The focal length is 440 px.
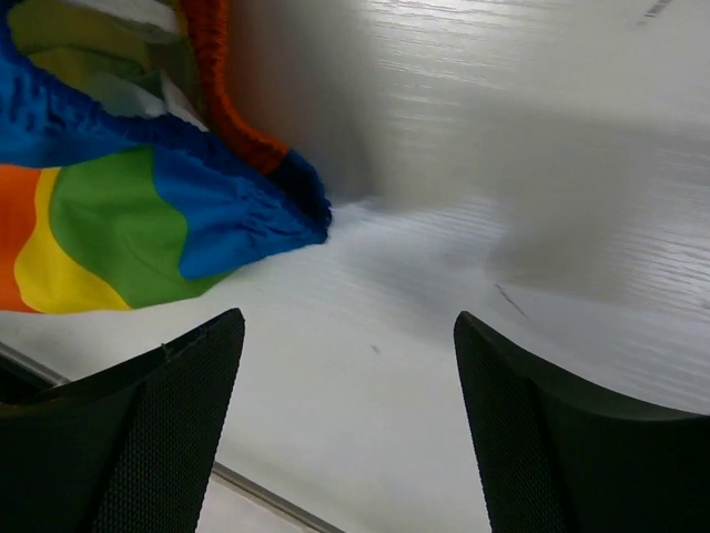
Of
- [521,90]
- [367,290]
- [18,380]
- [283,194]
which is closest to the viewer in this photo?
[521,90]

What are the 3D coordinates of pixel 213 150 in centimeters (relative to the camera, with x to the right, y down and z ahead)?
(-4.8, -3.6, 13.8)

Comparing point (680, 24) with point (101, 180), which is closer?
point (680, 24)

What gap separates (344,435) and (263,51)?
0.206m

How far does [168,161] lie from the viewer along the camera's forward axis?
5.93 inches

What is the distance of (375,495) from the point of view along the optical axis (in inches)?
10.77

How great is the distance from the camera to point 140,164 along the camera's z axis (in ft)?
0.514

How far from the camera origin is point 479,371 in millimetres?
116

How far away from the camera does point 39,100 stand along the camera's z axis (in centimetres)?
10.0

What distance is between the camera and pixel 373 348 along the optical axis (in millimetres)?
208

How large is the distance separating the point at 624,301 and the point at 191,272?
16.3cm

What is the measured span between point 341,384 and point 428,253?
102mm

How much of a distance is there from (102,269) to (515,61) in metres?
0.193

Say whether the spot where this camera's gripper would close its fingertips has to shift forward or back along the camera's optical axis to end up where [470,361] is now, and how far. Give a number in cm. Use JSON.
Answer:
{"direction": "back", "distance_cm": 2.4}

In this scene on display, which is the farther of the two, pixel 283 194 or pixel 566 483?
pixel 283 194

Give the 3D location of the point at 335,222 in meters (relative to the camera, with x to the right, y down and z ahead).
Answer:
(-0.012, -0.017, 0.181)

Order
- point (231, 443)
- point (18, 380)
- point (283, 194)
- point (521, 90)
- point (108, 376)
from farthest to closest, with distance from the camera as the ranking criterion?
point (18, 380), point (231, 443), point (283, 194), point (521, 90), point (108, 376)

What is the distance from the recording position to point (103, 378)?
0.088 metres

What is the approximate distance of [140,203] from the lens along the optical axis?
0.555ft

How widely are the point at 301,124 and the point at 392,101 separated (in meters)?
0.039

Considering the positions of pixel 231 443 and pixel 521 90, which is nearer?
pixel 521 90

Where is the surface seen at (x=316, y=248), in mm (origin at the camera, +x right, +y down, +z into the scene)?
(-21, -7, 193)

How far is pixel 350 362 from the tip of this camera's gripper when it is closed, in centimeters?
7.9

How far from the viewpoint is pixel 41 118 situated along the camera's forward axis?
0.341 feet

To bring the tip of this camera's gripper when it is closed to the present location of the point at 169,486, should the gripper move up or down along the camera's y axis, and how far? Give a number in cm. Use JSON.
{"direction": "down", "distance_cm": 3.0}

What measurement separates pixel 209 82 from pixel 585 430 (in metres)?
0.160

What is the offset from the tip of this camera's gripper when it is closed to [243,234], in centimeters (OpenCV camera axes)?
(-4.0, -3.0, 1.4)
